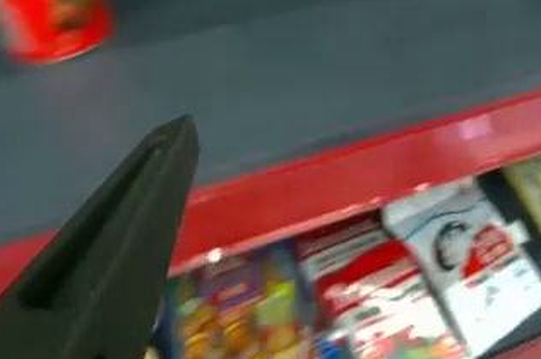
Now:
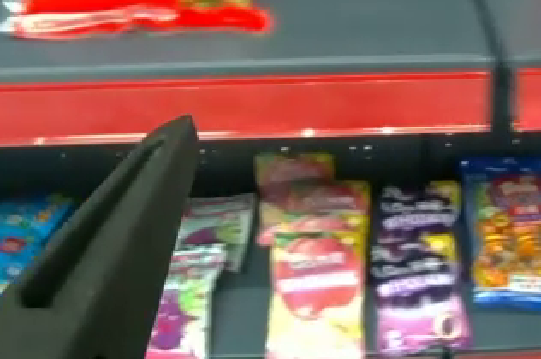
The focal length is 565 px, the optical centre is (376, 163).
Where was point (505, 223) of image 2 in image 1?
[209, 316]
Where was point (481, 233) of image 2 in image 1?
[182, 337]
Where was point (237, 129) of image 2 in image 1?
out of view
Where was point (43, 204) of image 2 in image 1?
out of view
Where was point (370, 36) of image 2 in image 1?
out of view
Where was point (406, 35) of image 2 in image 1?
out of view
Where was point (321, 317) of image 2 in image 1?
out of view
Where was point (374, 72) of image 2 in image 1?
out of view
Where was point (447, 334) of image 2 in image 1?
out of view
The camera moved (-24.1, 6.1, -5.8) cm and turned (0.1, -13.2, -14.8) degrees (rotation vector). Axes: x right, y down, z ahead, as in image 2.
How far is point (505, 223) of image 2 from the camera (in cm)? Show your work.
In image 1: (209, 316)
Lens distortion: small
Corrected for the turn = (209, 316) rotated by (-0.1, 13.2, 14.8) degrees = (311, 281)
Shift in x = 311 - 505 = -194 px
Pixels from centre = 311 - 376 = -65 px
Depth = (focal length * move right - pixels from centre * move ahead) / shift = (565 * (-24.1) - (-65) * (-5.8)) / (-194) = (-13616.5 - 377) / (-194) = -13993.5 / (-194) = 72.1 cm
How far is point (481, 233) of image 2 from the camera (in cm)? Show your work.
In image 1: (182, 337)
Lens distortion: small
Corrected for the turn = (182, 337) rotated by (-0.1, 13.2, 14.8) degrees = (282, 292)
Shift in x = 282 - 481 = -199 px
Pixels from centre = 282 - 376 = -94 px
Depth = (focal length * move right - pixels from centre * move ahead) / shift = (565 * (-24.1) - (-94) * (-5.8)) / (-199) = (-13616.5 - 545.2) / (-199) = -14161.7 / (-199) = 71.2 cm
